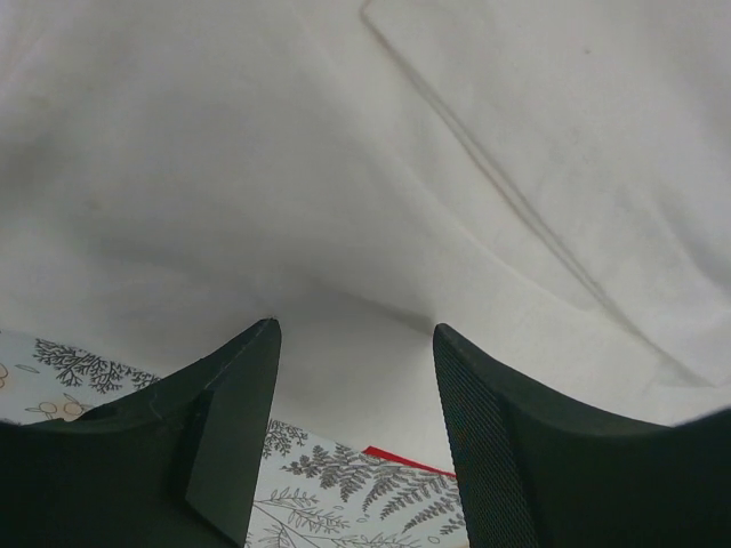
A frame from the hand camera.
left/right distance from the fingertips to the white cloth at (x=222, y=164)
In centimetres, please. left by 3.8 centimetres
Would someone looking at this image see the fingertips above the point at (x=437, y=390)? yep
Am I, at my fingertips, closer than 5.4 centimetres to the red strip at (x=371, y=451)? nope
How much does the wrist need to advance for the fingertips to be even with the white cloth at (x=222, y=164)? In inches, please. roughly 1.1 inches
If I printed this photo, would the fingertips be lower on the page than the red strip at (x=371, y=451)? nope
